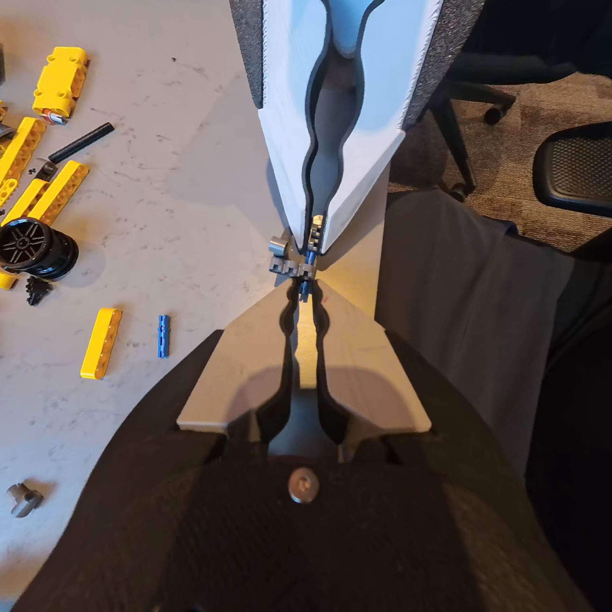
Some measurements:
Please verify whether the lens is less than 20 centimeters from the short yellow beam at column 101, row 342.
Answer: yes
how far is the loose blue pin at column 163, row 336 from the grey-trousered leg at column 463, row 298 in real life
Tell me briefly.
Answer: About 24.2 centimeters apart.
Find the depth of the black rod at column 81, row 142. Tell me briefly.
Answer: It's about 17.6 centimeters away.
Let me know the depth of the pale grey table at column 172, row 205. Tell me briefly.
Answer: Around 16.9 centimeters.
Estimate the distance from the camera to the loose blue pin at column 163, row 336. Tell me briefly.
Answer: Approximately 14.4 centimeters.
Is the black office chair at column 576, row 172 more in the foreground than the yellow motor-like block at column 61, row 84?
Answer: no
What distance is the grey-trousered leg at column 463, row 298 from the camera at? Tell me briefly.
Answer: 23.3 centimeters, roughly.
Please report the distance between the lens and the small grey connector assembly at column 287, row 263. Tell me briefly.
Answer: 13.3 centimeters or so.
